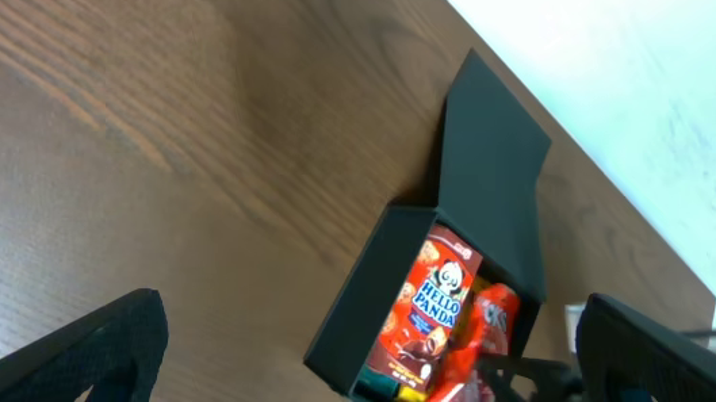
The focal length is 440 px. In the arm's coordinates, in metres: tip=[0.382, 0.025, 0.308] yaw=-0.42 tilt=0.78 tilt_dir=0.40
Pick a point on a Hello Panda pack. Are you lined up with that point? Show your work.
Hello Panda pack: pixel (409, 348)
Going straight down, the gripper lands at: (147, 224)
Gap right in the image: about 0.204 m
Gap up in the image: about -0.111 m
Image right, in the arm's axes = (cos(yaw), sin(yaw)) = (cos(-0.42), sin(-0.42)) = (0.913, -0.408)
Image up, in the arm's axes = (-sin(yaw), cos(yaw)) = (0.408, 0.913)
Move = gap right * image right + gap up * image up = 0.204 * (0.913, -0.408) + (-0.111) * (0.408, 0.913) = (0.141, -0.185) m
New position = tip + move = (0.382, 0.025) + (0.141, -0.185) = (0.523, -0.160) m
Length of the move = sqrt(0.141^2 + (-0.185)^2) = 0.233 m
Lined up (within 0.02 m)? 0.233 >= 0.02, so no
